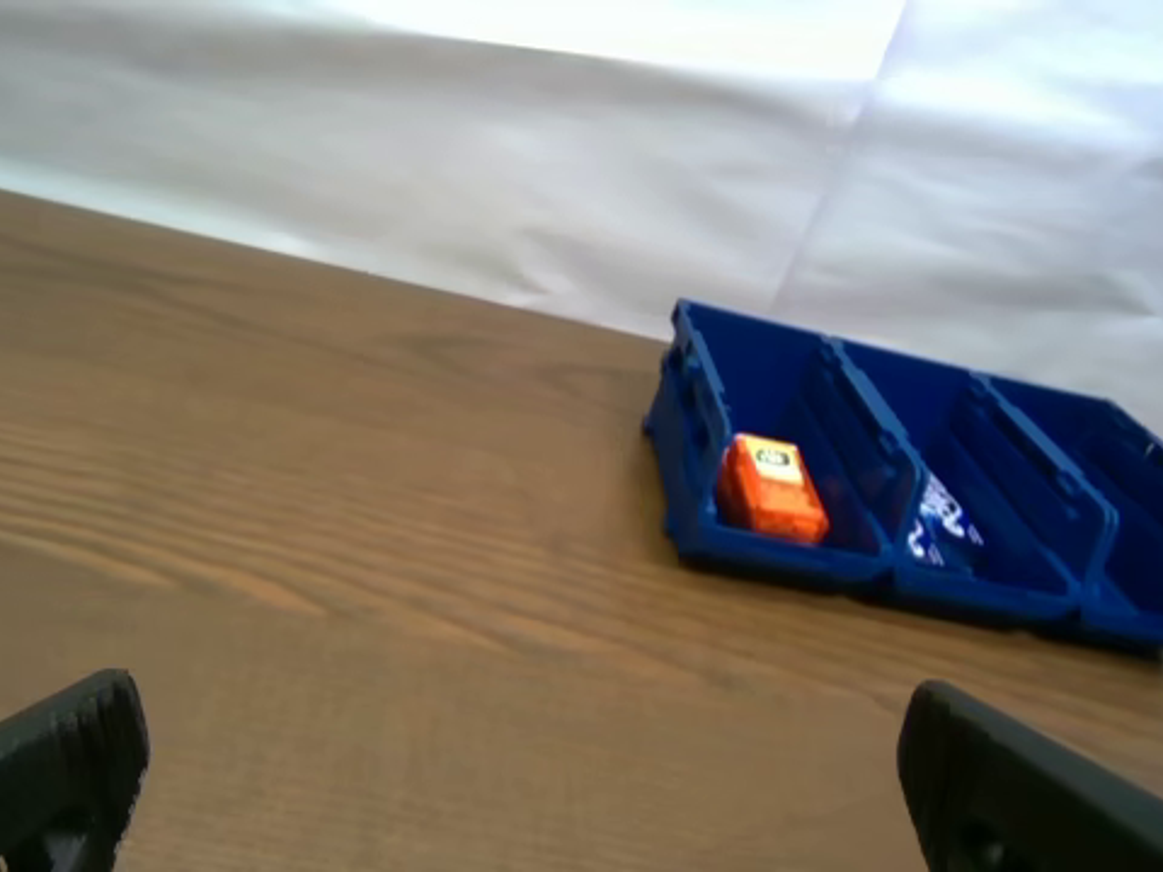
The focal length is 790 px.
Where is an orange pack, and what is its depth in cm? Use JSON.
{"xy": [769, 500], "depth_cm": 38.4}
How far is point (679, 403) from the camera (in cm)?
43.3
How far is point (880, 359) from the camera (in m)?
0.492
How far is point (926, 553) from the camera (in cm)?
40.2
